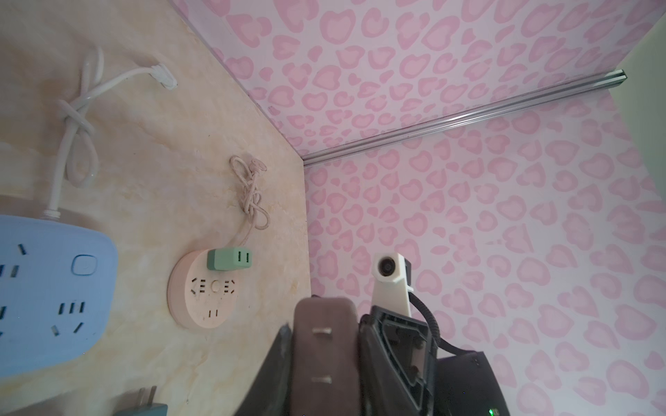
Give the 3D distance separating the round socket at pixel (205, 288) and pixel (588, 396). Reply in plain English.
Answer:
About 0.859 metres, straight-line.
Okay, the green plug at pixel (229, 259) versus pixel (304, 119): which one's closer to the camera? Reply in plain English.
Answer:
The green plug at pixel (229, 259) is nearer the lens.
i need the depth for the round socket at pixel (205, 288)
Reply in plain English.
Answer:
Roughly 0.312 metres from the viewpoint.
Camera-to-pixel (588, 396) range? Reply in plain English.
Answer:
That's 0.537 metres.
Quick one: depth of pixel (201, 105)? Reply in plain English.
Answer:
Maybe 0.406 metres.
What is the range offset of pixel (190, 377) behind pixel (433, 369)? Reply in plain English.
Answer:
Looks like 0.093 metres.
